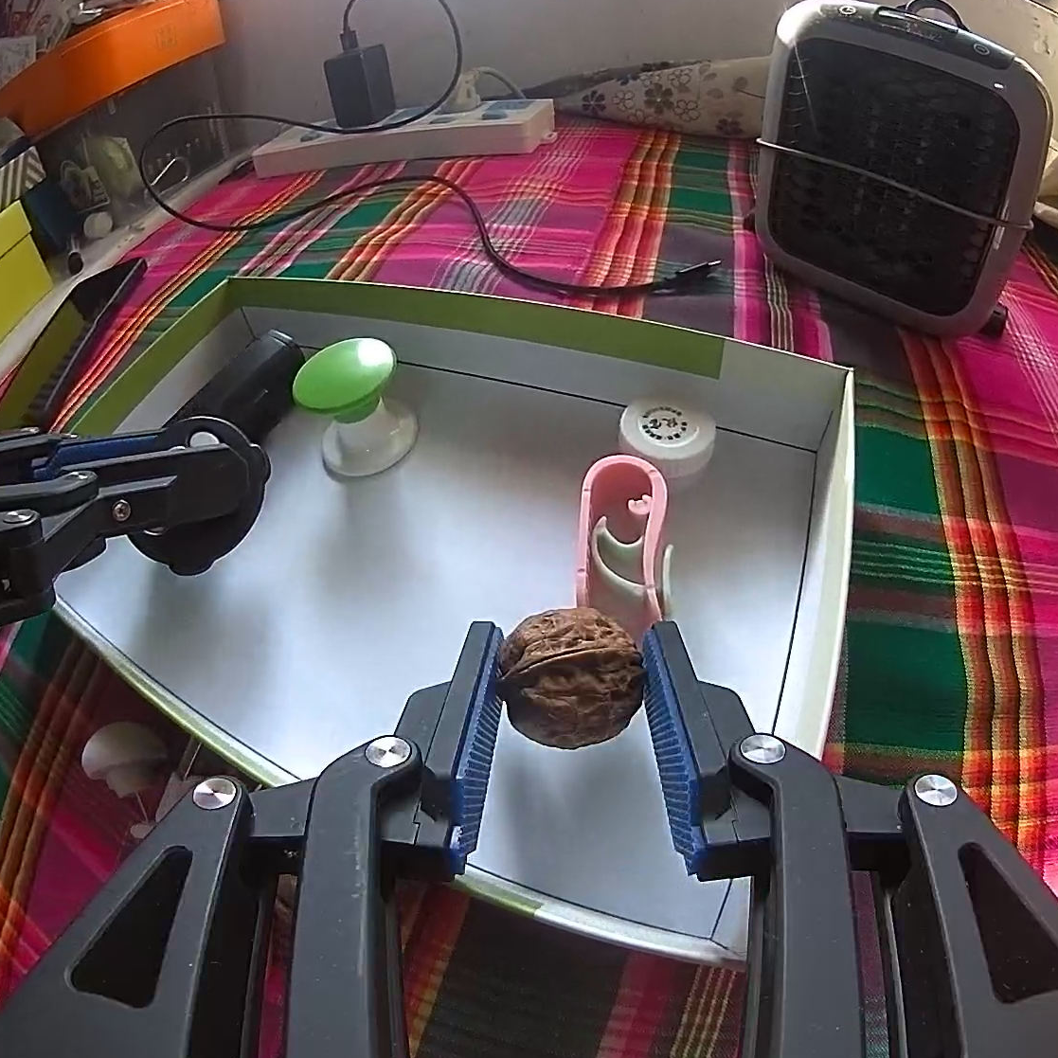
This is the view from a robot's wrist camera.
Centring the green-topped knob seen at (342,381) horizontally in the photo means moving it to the right.
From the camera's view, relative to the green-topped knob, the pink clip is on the right.
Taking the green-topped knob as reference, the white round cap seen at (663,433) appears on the right side in the photo.
